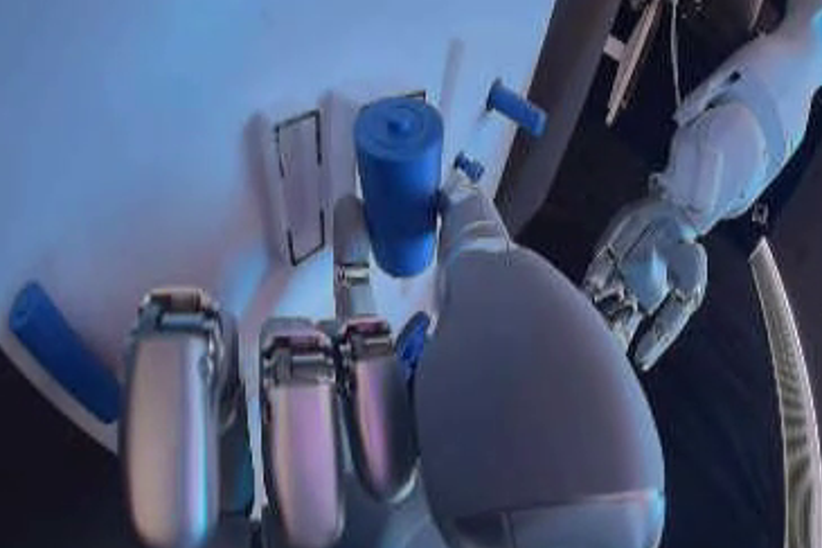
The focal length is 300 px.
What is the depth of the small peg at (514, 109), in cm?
20.8
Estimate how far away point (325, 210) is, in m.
0.142
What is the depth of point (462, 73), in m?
0.169
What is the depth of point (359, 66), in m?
0.113
